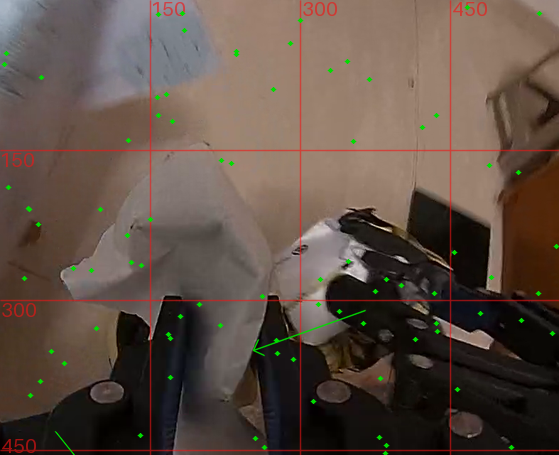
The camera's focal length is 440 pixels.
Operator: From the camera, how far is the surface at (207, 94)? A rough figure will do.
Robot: 98 cm.
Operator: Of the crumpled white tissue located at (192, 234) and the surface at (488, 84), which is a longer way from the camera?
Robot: The surface at (488, 84).
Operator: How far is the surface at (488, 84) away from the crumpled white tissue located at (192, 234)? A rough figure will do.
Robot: 159 cm.
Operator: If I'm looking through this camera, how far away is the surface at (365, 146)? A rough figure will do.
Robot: 108 cm.
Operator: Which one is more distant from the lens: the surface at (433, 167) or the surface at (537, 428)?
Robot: The surface at (433, 167).
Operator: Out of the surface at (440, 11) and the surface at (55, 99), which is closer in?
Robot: The surface at (55, 99).
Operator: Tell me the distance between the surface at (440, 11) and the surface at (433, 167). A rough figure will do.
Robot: 78 cm.
